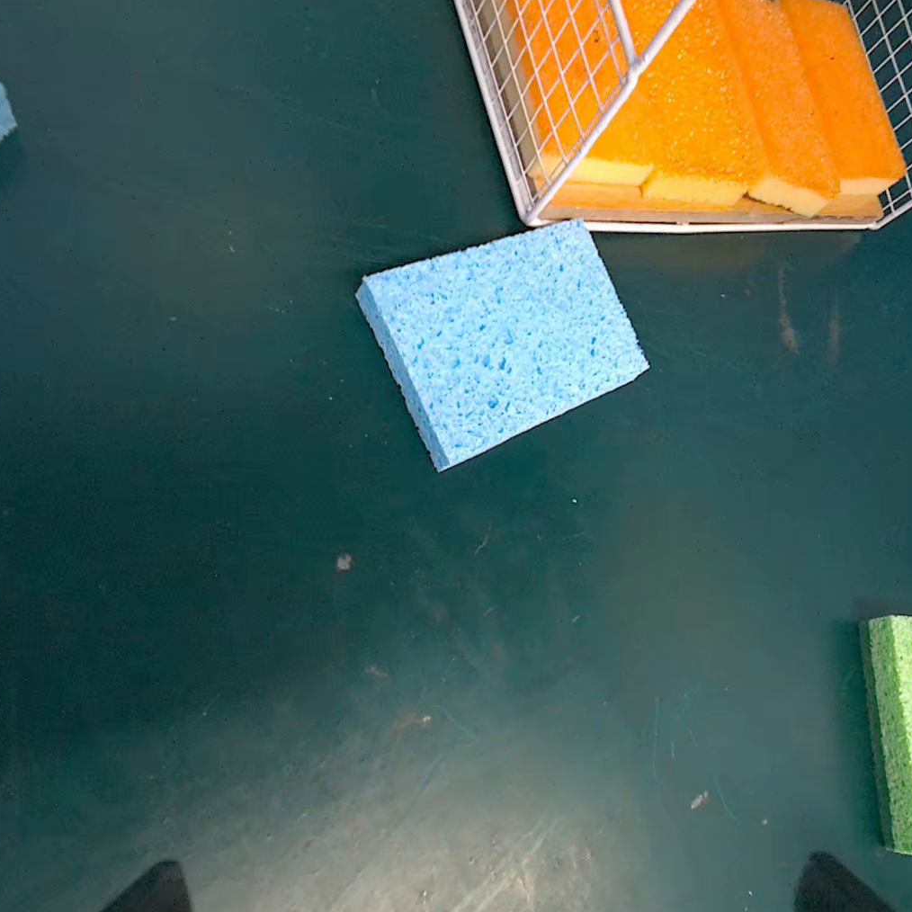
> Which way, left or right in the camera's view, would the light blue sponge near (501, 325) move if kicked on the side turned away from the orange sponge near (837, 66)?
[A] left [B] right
B
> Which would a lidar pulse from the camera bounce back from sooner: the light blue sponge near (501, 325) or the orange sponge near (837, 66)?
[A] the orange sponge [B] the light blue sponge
B
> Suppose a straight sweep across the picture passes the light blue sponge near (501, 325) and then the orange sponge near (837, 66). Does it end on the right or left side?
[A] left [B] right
B
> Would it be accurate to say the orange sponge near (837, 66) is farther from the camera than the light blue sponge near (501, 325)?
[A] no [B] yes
B
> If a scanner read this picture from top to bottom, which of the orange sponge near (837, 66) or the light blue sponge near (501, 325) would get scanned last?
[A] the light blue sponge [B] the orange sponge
A
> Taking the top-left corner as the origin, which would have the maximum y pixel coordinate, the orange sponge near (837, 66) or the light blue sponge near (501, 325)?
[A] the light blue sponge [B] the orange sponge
A
